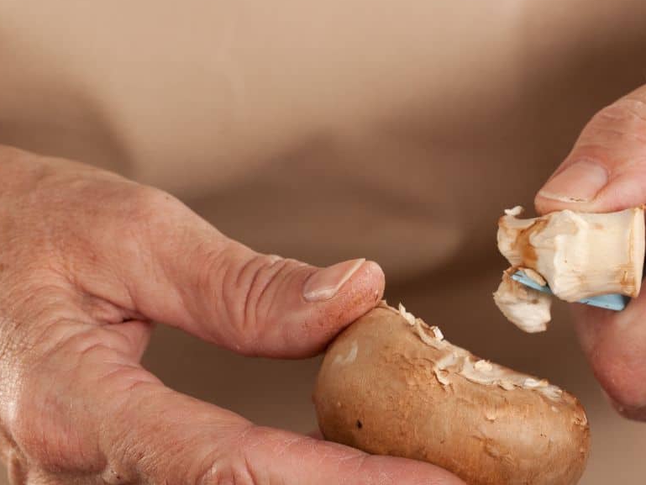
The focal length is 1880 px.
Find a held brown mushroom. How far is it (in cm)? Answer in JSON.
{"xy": [452, 413], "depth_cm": 40.9}
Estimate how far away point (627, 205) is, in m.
0.44
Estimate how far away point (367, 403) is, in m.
0.41
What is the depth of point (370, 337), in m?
0.42
